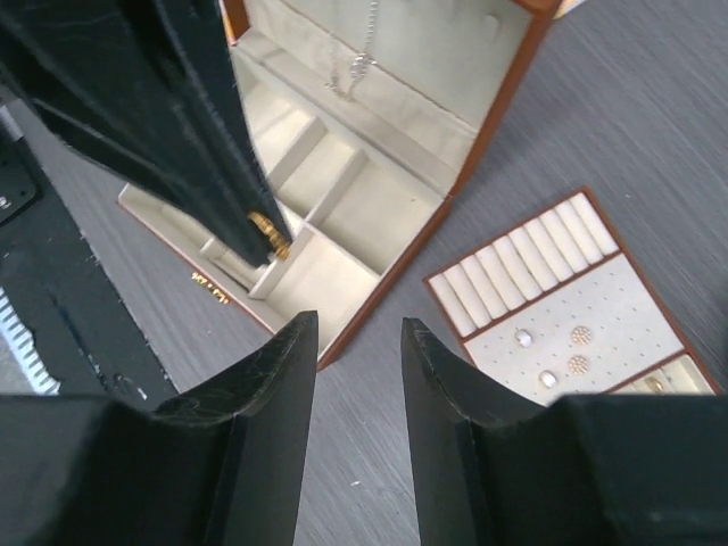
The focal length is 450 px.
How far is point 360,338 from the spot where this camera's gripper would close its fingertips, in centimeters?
25.7

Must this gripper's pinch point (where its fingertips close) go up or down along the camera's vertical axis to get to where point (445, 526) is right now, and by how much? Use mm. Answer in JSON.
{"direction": "down", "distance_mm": 26}

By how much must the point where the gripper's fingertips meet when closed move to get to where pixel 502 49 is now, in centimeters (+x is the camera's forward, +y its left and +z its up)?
(7.8, -7.3, 13.3)

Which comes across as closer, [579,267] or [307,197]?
[579,267]

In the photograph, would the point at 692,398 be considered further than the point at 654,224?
No

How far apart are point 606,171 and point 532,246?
98mm

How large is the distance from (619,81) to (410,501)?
41.1 cm

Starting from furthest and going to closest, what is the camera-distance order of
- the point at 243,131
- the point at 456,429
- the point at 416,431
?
the point at 243,131 > the point at 416,431 > the point at 456,429

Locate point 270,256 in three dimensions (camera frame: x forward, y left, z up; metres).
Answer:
(0.152, 0.033, 0.005)

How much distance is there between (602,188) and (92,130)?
1.260ft

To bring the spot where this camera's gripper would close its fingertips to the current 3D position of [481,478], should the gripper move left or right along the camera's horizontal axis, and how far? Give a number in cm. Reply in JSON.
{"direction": "right", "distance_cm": 1.7}

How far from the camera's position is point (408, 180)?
14.43 inches

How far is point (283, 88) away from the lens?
14.98 inches

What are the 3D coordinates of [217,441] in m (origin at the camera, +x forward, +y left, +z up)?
(0.051, 0.017, -0.020)

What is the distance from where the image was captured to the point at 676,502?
1.18 inches

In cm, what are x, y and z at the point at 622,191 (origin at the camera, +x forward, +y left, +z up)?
(38.0, -22.1, 7.0)

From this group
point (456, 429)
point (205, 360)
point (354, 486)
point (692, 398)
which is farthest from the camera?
point (205, 360)

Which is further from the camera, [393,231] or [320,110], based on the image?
[393,231]

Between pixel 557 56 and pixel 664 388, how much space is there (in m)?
0.297

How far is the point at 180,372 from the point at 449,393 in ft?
1.310

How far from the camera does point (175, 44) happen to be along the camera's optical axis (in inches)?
4.08

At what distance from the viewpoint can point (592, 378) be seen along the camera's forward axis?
35.2 centimetres

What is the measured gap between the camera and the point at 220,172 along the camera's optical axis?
0.128 m

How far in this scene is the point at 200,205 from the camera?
0.130m

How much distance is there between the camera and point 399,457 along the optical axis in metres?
0.391

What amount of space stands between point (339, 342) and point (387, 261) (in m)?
0.090

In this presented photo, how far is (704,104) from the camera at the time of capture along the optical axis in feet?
1.234
